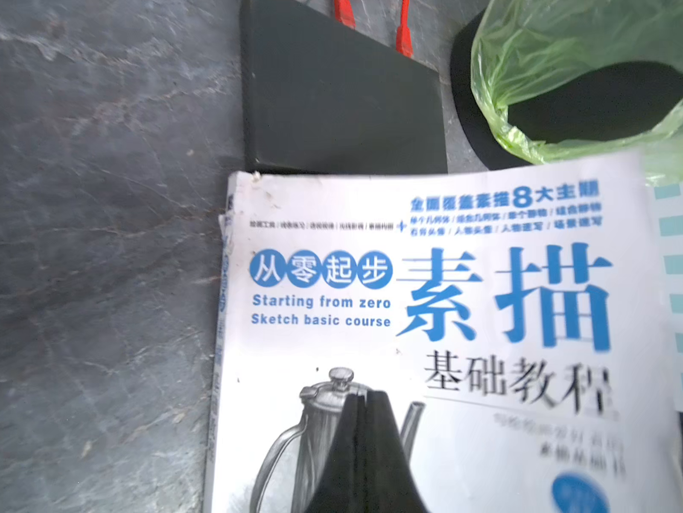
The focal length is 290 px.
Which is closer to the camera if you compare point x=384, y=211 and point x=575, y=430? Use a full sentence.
The nearer to the camera, of point x=384, y=211 and point x=575, y=430, is point x=575, y=430.
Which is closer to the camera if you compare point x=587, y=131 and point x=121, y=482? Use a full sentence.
The nearer to the camera, of point x=587, y=131 and point x=121, y=482, is point x=121, y=482.
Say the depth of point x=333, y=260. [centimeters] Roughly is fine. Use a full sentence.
Point x=333, y=260 is at a depth of 16 centimetres.
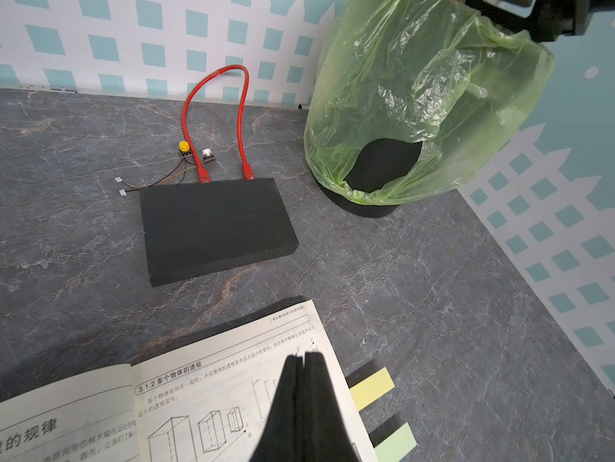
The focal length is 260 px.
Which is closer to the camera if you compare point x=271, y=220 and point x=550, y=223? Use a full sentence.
The nearer to the camera, of point x=271, y=220 and point x=550, y=223, is point x=271, y=220.
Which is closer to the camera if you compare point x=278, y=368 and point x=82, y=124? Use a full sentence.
The nearer to the camera, of point x=278, y=368 and point x=82, y=124, is point x=278, y=368.
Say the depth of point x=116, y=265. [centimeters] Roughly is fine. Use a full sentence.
Point x=116, y=265 is at a depth of 25 centimetres.
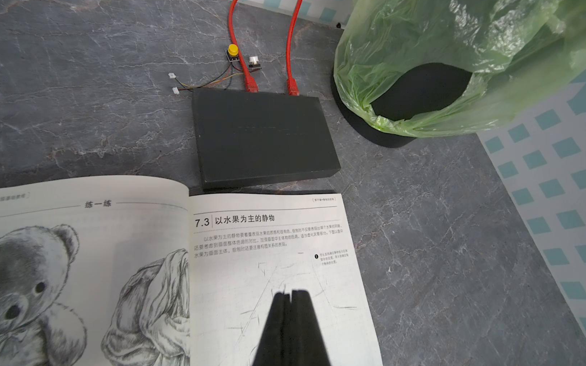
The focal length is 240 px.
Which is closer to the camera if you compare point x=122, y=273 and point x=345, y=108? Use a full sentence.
The nearer to the camera, of point x=122, y=273 and point x=345, y=108, is point x=122, y=273.
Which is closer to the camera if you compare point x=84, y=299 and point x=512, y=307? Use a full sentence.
The nearer to the camera, of point x=84, y=299 and point x=512, y=307, is point x=84, y=299.
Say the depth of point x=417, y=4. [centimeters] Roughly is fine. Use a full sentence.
Point x=417, y=4 is at a depth of 20 centimetres.
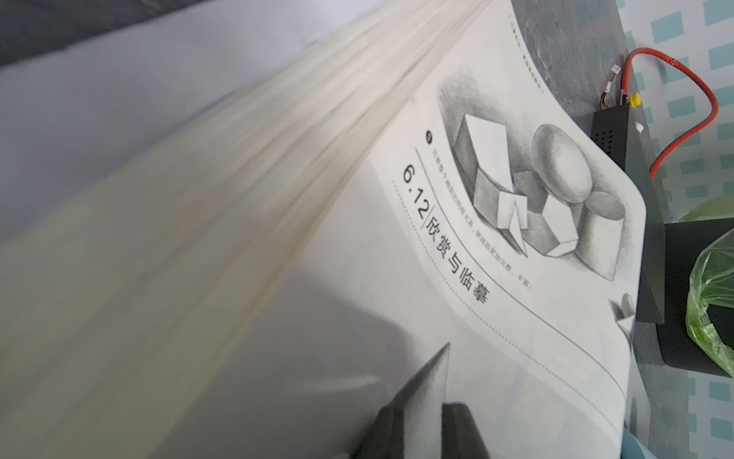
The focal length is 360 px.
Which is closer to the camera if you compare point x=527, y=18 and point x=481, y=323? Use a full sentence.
The nearer to the camera, of point x=527, y=18 and point x=481, y=323, is point x=481, y=323.
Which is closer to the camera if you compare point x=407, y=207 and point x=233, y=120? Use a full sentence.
The nearer to the camera, of point x=407, y=207 and point x=233, y=120, is point x=233, y=120.
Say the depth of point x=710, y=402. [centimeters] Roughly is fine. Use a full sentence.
Point x=710, y=402 is at a depth of 59 centimetres.
